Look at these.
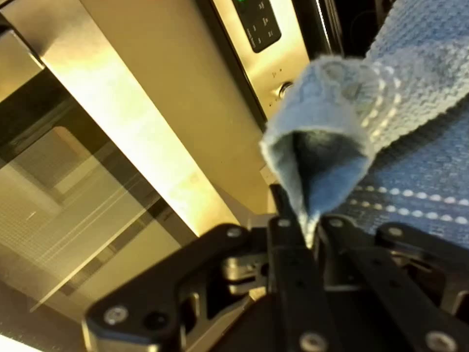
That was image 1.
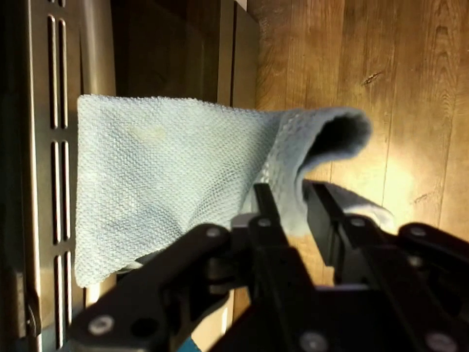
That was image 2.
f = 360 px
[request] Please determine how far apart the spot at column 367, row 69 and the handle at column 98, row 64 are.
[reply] 85.2 cm
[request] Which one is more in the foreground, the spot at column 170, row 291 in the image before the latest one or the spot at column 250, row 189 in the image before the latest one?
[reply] the spot at column 170, row 291 in the image before the latest one
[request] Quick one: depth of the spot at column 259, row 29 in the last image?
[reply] 111.0 cm
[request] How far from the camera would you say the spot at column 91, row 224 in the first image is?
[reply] 42.0 cm
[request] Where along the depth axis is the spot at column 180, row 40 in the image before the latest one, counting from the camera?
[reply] 76.8 cm
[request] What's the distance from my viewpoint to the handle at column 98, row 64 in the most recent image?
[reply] 37.0 cm
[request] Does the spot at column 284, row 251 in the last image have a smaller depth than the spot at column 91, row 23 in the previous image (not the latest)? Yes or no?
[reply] yes
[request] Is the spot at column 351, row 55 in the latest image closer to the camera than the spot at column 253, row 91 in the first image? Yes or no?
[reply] no
